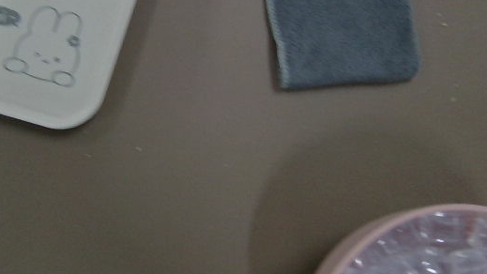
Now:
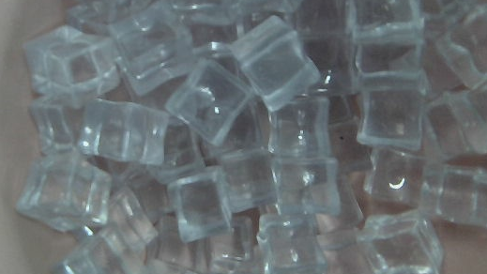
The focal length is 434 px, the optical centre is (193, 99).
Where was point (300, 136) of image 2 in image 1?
out of view
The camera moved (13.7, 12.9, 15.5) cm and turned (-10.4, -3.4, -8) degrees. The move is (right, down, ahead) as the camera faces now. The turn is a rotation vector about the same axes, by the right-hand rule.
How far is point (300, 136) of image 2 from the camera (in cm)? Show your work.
Same point in image 1: out of view, so can't triangulate
Depth by eye ~ 17.6 cm
